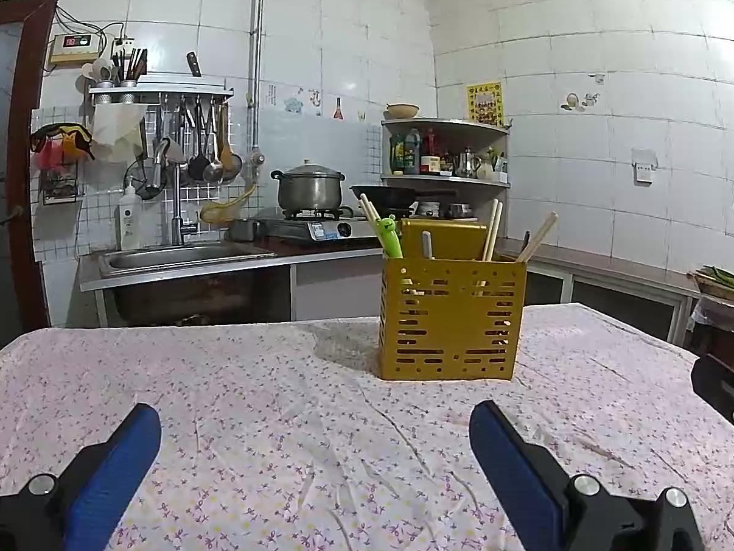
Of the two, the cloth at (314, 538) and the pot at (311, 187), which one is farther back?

pot

